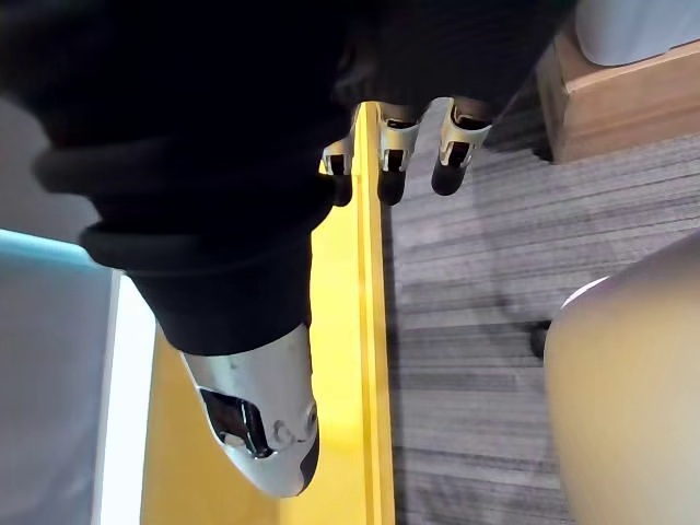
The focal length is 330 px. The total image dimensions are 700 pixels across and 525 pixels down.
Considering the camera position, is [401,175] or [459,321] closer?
[401,175]

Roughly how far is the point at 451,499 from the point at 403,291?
362 mm

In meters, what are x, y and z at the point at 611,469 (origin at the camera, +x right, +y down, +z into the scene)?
(0.052, 0.038, 0.064)

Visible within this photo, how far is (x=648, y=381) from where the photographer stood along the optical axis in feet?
0.196

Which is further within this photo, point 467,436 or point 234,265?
point 467,436

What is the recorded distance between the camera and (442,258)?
2.086ft

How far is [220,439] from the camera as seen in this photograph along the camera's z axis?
62mm

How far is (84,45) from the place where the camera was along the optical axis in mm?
36

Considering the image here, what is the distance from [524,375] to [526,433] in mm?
88

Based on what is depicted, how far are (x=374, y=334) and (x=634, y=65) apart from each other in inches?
17.60

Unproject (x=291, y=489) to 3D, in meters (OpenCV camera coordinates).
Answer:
(-0.011, 0.048, 0.074)

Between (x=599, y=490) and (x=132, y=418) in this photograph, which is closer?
(x=599, y=490)

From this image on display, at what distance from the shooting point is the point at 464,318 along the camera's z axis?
59.5 centimetres

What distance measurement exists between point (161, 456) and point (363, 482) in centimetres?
37.3

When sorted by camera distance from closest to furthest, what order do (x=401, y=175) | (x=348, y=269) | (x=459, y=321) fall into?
(x=401, y=175)
(x=348, y=269)
(x=459, y=321)

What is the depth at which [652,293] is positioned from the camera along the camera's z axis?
0.065 metres

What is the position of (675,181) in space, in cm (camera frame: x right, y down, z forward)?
(50.2, -13.9, 49.4)

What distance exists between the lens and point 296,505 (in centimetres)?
44.3

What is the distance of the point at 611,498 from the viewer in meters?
0.064

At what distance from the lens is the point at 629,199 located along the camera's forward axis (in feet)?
1.697

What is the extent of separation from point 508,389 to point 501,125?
0.481 meters

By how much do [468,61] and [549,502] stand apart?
63.9cm

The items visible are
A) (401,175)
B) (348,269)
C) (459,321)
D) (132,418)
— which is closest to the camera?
(401,175)
